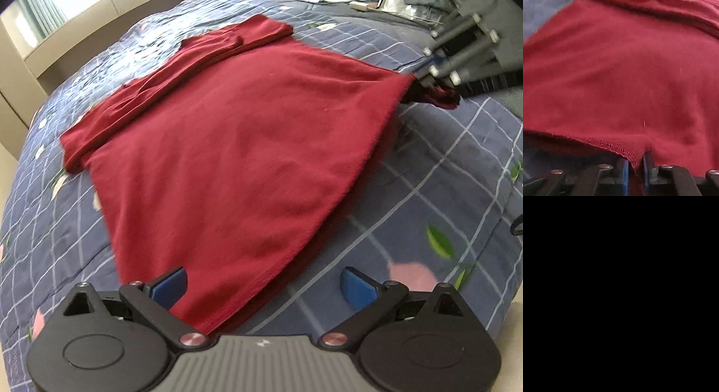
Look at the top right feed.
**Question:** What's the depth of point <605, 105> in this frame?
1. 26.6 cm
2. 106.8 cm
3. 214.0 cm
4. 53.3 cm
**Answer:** 1

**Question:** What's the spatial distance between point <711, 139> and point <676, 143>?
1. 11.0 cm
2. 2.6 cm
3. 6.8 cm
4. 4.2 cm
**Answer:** 4

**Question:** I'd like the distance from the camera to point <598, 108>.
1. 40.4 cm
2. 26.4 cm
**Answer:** 2

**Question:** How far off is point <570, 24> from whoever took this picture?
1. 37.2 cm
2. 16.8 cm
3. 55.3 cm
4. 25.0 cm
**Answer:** 1

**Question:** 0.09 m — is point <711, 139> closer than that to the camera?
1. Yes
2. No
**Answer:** 2

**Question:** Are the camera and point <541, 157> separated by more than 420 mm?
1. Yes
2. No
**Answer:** 2

